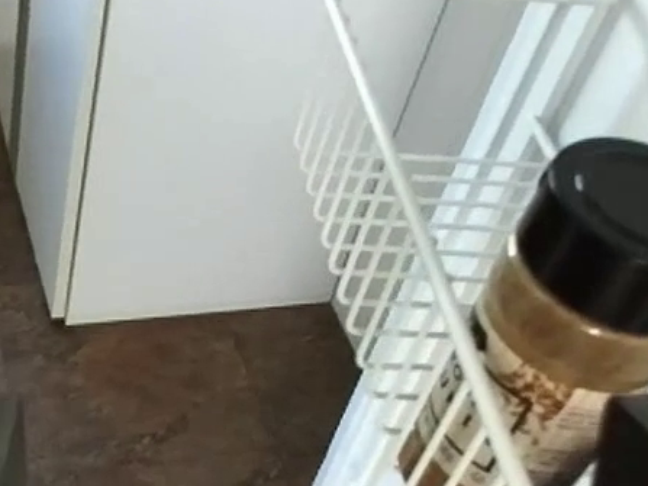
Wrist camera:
Operator: How far off is pixel [286, 454] from whoever took this picture? Use a full sentence.
Robot: The z-distance from the camera to pixel [286, 454] is 45.0 in.
Operator: Which is further off, pixel [115, 22] or pixel [13, 213]? Use a full sentence.
Robot: In this photo, of pixel [115, 22] and pixel [13, 213], the more distant one is pixel [13, 213].
Operator: Estimate how far pixel [115, 22] lies from pixel [13, 213] in the physical scene. Use a full sentence.
Robot: Taking depth into account, pixel [13, 213] and pixel [115, 22] are 16.8 in apart.
Operator: Depth of pixel [26, 109] from the viewer? Use a full sentence.
Robot: From where the picture was taken, pixel [26, 109] is about 48.3 in away.
Operator: How far is pixel [76, 164] from me, looking through this camera? Use a full sentence.
Robot: In camera coordinates, pixel [76, 164] has a depth of 40.9 in.
Operator: Tell me if pixel [158, 347] is beyond 80 in from the camera. True or false?
Robot: false
